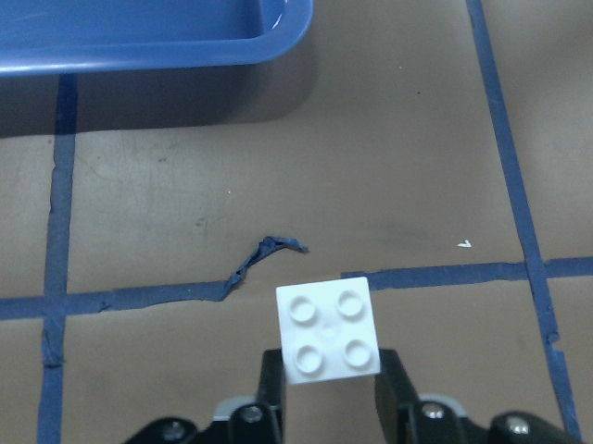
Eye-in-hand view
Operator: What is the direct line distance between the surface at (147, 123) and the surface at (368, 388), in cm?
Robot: Roughly 17 centimeters
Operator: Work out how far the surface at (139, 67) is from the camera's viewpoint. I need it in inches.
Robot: Roughly 8 inches
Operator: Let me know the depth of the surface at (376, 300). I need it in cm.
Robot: Roughly 21 centimeters
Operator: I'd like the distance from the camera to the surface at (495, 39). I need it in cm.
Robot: Roughly 27 centimeters
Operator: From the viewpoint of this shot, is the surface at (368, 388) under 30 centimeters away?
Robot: Yes
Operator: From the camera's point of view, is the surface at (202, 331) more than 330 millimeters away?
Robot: No
